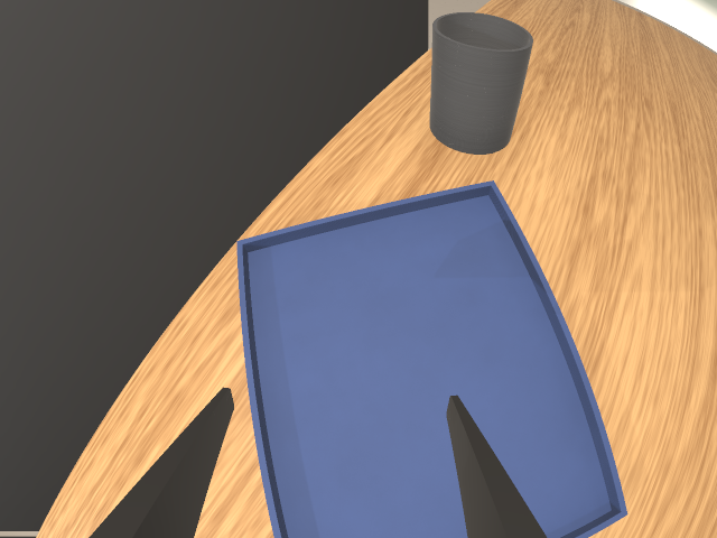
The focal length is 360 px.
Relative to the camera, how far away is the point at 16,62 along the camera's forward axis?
226mm

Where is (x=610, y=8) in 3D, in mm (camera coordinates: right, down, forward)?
(617, -639, 548)

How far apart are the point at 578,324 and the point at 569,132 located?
22.4cm

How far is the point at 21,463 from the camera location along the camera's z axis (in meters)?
0.398

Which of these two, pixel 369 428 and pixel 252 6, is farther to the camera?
pixel 252 6

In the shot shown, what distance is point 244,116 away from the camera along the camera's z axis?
616 mm

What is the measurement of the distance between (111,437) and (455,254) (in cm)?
31.2

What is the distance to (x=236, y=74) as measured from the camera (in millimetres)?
547

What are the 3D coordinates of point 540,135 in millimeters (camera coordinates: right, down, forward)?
(192, -141, 323)

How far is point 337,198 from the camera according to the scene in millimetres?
303

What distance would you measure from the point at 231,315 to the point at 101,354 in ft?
1.641

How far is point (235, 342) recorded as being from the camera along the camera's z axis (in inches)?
9.76

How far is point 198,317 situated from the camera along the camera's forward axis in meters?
0.261

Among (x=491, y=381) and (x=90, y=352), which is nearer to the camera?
(x=491, y=381)

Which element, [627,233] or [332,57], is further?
[332,57]

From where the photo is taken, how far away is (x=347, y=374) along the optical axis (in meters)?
0.226

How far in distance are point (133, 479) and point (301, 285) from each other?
0.205 m
